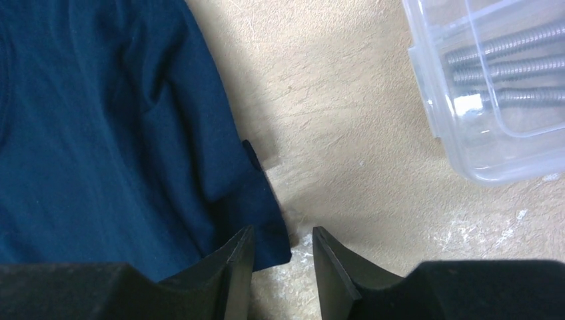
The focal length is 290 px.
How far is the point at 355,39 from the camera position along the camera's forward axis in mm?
128

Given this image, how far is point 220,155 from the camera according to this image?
0.483 feet

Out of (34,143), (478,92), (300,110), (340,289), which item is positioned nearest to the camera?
(340,289)

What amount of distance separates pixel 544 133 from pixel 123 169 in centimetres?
18.6

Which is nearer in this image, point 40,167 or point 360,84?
point 360,84

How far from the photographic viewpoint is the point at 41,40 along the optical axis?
17.6cm

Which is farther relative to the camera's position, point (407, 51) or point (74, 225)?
point (74, 225)

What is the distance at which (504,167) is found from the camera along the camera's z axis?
4.75 inches

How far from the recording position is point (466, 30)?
0.366ft

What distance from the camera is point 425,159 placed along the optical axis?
129 millimetres

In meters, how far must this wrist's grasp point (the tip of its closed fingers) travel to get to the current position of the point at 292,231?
0.010

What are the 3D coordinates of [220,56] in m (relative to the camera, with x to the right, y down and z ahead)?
(-0.034, -0.055, 0.148)

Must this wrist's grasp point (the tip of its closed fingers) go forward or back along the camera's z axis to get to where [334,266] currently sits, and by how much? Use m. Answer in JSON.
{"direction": "back", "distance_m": 0.060}

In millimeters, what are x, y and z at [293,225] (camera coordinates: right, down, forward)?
(3, 33, 154)

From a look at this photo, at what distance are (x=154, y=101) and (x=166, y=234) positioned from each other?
69 millimetres

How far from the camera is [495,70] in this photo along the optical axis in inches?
4.36

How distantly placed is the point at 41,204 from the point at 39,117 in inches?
2.52

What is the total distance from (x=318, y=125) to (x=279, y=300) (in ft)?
0.337

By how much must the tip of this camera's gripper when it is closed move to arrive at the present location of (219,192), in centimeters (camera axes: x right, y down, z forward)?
(-3.3, -2.1, 0.3)

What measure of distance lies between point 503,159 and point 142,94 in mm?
172

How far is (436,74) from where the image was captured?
0.117 meters

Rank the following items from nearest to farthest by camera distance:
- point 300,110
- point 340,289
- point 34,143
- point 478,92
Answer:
1. point 340,289
2. point 478,92
3. point 300,110
4. point 34,143

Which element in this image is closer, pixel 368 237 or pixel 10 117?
pixel 368 237

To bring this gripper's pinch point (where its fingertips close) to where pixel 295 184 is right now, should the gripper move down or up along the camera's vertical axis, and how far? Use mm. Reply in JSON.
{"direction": "up", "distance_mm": 25}

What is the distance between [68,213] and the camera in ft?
0.658

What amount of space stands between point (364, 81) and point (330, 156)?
0.124 ft

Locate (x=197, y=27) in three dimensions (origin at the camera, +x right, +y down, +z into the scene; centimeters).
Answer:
(-4.4, -6.6, 13.9)
